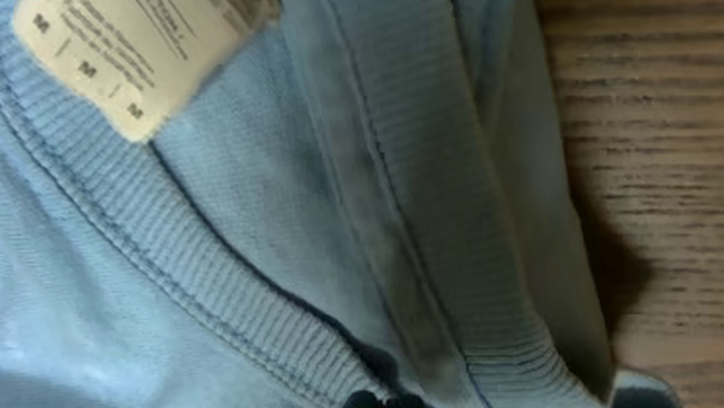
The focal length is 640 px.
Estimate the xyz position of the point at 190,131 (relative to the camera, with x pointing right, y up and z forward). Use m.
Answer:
(-0.028, 0.012, 0.104)

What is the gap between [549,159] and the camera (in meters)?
0.107

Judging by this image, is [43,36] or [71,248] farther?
[71,248]

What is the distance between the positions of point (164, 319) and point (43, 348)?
32 millimetres

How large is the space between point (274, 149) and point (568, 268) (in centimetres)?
5.7

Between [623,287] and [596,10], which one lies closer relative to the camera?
[596,10]

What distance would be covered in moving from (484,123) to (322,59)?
0.089 feet

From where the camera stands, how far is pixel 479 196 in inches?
3.90

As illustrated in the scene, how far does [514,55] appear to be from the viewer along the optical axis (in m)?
0.098

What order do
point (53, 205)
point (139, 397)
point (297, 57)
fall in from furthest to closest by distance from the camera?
1. point (139, 397)
2. point (53, 205)
3. point (297, 57)

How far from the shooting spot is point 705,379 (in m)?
0.137

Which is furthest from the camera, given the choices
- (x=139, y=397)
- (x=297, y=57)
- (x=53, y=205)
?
(x=139, y=397)

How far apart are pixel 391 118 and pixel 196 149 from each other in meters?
0.034

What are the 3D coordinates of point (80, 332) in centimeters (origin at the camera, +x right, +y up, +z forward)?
(-5.7, -2.6, 13.0)

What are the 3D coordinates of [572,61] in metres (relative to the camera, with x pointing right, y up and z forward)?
(0.036, 0.024, 0.107)

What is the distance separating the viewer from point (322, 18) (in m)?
0.090

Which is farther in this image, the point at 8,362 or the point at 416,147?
the point at 8,362

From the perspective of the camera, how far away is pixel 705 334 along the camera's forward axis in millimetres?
130

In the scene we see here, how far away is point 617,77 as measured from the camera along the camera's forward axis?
10.6 centimetres

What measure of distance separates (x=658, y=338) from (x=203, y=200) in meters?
0.099

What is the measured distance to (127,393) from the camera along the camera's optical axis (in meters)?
0.138

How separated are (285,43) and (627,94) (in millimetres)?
59

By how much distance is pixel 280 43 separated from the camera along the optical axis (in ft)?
0.310
